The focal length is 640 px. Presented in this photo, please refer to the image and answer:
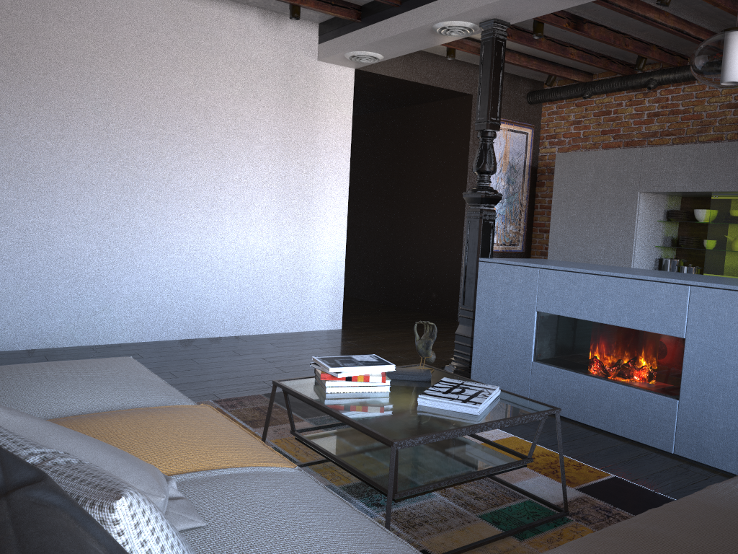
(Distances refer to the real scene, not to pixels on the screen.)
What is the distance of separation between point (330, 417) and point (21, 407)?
5.22ft

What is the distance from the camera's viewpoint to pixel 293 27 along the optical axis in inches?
215

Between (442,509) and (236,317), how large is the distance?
3.46 m

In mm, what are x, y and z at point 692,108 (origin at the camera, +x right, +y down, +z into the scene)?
(3024, -1609, 5965)

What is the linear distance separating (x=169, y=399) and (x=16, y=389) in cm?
50

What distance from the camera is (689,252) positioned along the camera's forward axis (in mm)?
6002

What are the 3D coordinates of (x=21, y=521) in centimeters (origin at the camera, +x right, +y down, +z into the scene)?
(-34, 24, 63)

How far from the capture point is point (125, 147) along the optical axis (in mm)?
4771

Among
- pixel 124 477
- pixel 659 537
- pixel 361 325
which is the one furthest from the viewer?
pixel 361 325

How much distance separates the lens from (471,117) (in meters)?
6.76

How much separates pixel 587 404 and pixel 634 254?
2738 millimetres

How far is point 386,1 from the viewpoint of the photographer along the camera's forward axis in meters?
4.59

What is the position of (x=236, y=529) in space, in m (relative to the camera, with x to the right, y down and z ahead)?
(-0.26, 0.48, 1.25)

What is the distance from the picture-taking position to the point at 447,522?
223cm

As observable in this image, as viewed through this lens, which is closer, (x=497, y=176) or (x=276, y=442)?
(x=276, y=442)

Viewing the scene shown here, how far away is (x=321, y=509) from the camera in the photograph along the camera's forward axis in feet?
4.67

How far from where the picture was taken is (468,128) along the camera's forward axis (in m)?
6.79

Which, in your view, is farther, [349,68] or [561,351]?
[349,68]

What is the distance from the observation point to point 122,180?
15.7ft

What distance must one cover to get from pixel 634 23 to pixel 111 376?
15.7 feet

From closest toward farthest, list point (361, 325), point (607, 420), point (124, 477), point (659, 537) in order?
1. point (124, 477)
2. point (659, 537)
3. point (607, 420)
4. point (361, 325)

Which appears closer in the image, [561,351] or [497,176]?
[561,351]

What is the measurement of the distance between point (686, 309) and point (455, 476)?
154 centimetres
